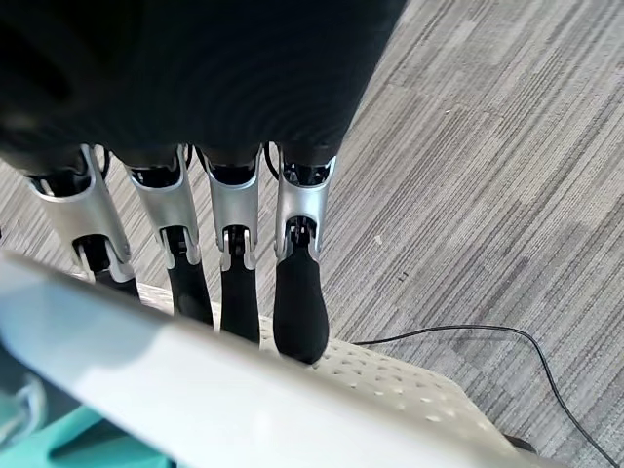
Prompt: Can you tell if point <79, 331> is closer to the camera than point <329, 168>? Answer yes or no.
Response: yes

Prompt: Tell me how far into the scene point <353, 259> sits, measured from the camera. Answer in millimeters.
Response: The picture puts point <353, 259> at a depth of 699 millimetres.

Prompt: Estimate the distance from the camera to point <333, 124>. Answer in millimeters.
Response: The depth of point <333, 124> is 69 millimetres.

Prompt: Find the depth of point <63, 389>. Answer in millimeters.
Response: In this image, the depth of point <63, 389> is roughly 65 millimetres.

